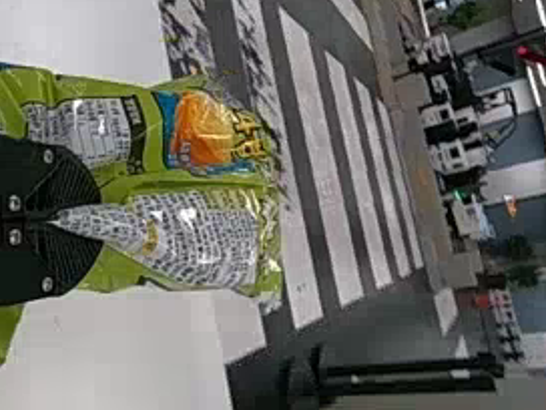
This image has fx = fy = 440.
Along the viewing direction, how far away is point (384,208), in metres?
Relative to the camera, point (384,208) sits at a depth of 4.752 metres.
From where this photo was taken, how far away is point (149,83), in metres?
From the viewpoint of this photo, point (149,83) is 0.524 metres away.
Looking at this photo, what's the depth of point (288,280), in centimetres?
The distance from the camera to point (288,280) is 239.9 centimetres.
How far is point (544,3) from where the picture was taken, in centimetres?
The distance between the lens and point (544,3) is 875.6 centimetres.
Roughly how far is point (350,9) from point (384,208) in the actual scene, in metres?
The direct distance between point (350,9) and point (384,208) works out to 2.641 metres.
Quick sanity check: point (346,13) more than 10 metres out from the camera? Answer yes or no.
No
